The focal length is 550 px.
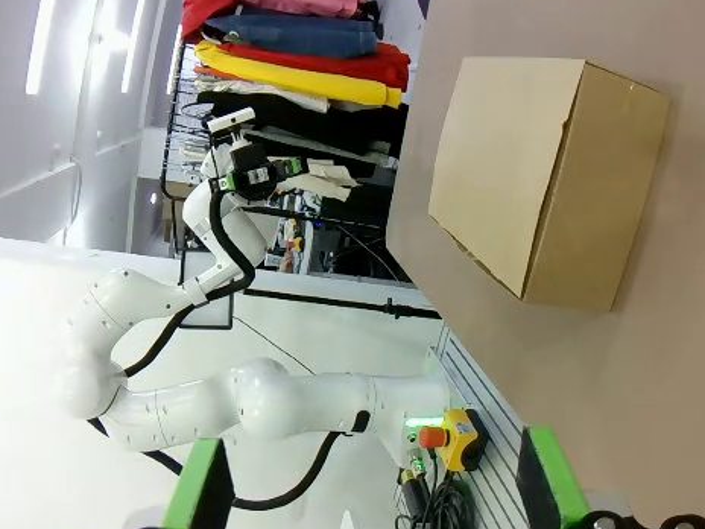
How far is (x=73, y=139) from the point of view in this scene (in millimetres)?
3964

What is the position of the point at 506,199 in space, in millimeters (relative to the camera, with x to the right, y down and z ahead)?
(123, -52, 426)

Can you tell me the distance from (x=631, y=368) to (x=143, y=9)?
5971 millimetres

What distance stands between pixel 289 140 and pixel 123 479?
1.48 m

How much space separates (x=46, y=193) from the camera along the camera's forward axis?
3.58 m

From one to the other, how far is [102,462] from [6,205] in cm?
194.9

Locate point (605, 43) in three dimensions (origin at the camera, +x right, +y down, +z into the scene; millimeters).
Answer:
(229, -204, 439)

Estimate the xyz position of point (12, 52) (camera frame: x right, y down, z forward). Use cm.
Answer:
(-201.6, -127.3, 266.3)

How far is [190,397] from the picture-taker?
3.005 feet

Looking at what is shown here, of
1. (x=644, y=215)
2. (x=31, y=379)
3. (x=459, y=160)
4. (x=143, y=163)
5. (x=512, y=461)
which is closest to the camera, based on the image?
(x=644, y=215)

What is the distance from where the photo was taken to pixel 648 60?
1.248 feet

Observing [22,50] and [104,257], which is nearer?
[104,257]

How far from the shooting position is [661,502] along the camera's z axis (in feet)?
1.04

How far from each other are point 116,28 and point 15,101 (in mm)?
1950

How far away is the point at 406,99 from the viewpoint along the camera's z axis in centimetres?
208.5

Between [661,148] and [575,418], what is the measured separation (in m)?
0.24

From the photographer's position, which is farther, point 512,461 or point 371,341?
point 371,341

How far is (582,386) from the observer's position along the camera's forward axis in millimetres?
433

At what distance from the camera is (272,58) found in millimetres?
1885

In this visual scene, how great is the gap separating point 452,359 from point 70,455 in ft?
5.50

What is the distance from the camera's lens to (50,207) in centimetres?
368.7

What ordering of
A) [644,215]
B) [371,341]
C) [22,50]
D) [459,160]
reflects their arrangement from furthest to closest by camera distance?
[22,50] > [371,341] > [459,160] > [644,215]

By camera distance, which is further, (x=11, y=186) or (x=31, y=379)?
(x=11, y=186)
